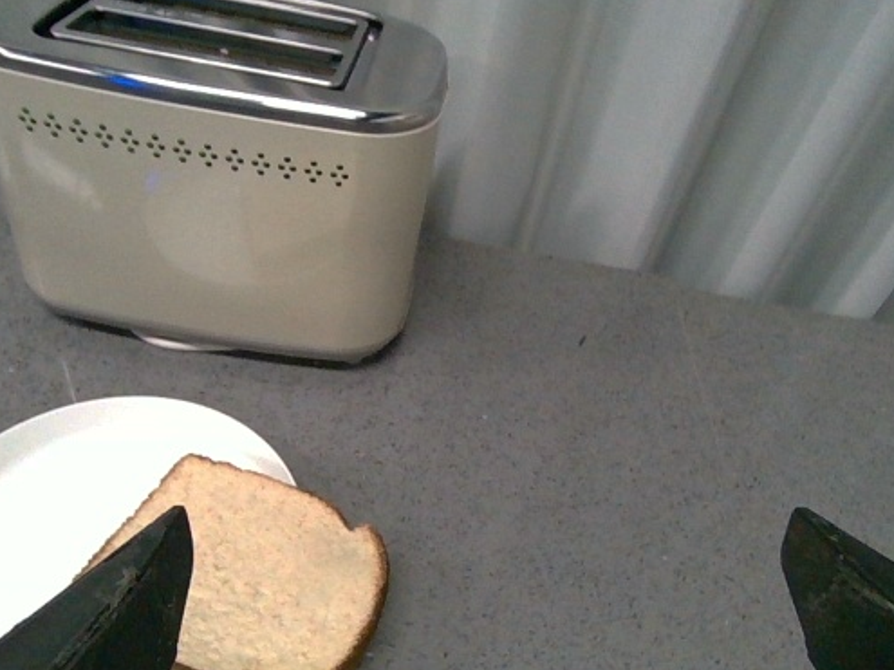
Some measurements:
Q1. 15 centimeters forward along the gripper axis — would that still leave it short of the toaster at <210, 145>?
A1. yes

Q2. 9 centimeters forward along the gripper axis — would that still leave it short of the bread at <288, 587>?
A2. yes

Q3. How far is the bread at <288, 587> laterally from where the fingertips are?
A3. left: 66 millimeters

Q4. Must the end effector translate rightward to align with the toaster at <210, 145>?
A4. no

